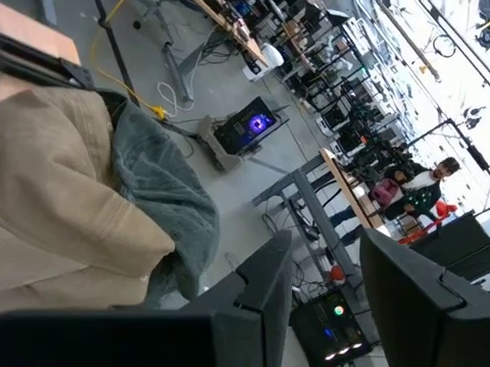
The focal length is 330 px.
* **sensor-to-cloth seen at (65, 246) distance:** 8.6 inches
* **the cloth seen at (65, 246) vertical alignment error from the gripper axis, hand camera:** 2.3 inches down
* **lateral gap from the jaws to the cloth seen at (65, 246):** 6.4 inches to the left
